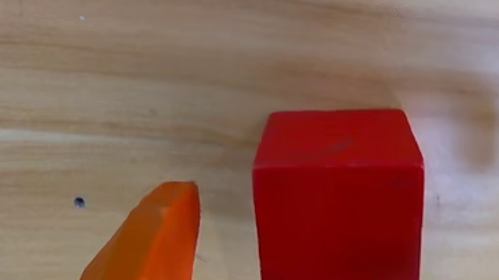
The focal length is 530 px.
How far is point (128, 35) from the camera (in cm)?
15.1
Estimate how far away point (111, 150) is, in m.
0.165
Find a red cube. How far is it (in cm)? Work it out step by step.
Location: (337, 175)
Opposite edges: (256, 209), (423, 206)
Size in pixels = sqrt((423 - 256)^2 + (209 - 206)^2) = 167 px
Actual size: about 3.9 cm
Distance from the camera = focal length * actual size / size in pixels = 530 * 3.9 / 167 = 12.4 cm
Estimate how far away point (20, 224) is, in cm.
17.7
